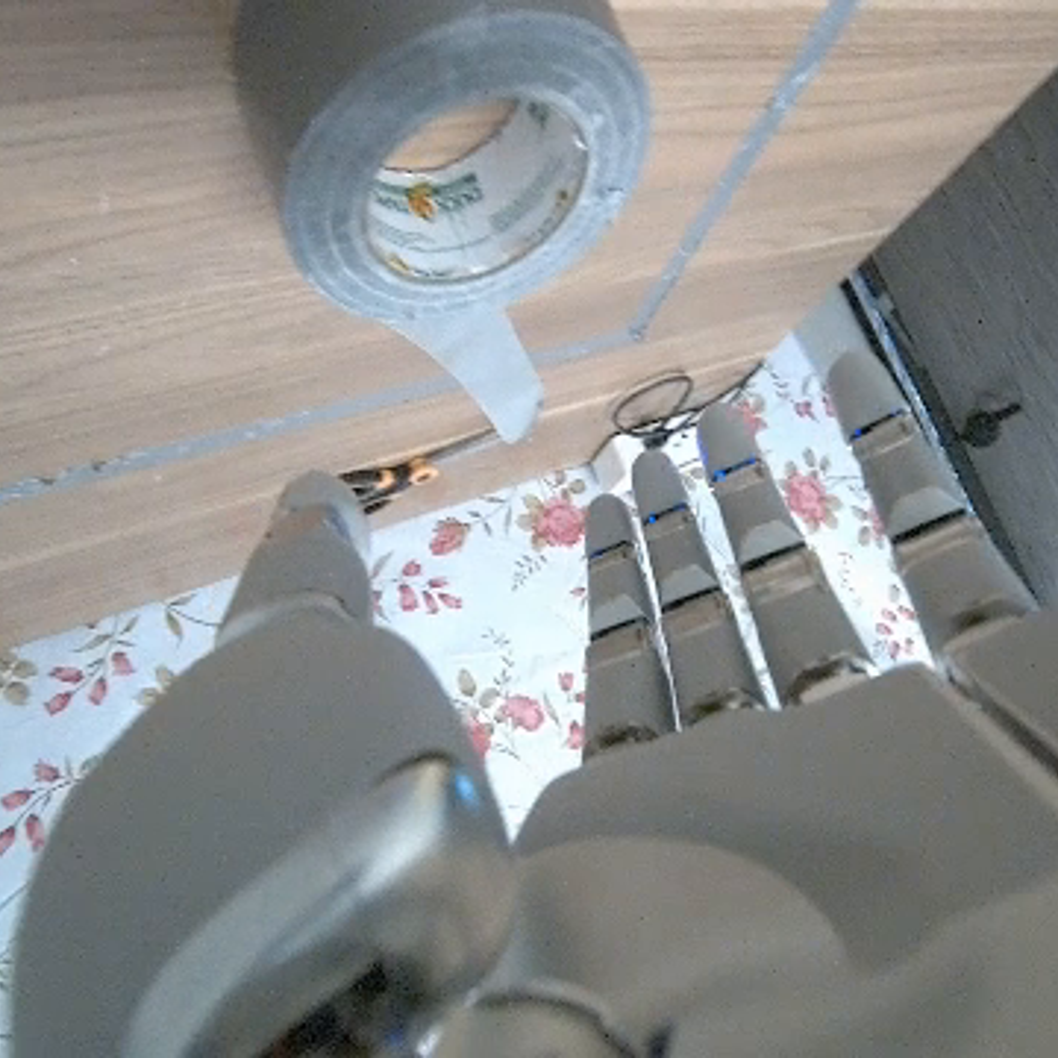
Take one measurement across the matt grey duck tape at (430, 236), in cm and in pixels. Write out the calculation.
Real size ~ 12.3 cm
Opposite edges: (280, 220), (612, 220)
Apparent size = 612 - 280 = 332 px
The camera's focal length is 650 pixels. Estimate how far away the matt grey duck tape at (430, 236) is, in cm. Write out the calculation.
Depth = focal length * real size / apparent size = 650 * 12.3 / 332 = 24.1 cm
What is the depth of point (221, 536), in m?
0.524
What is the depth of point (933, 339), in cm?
176.8
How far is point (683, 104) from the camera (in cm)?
29.6
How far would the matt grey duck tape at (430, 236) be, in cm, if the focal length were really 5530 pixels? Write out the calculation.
Depth = focal length * real size / apparent size = 5530 * 12.3 / 332 = 204.9 cm
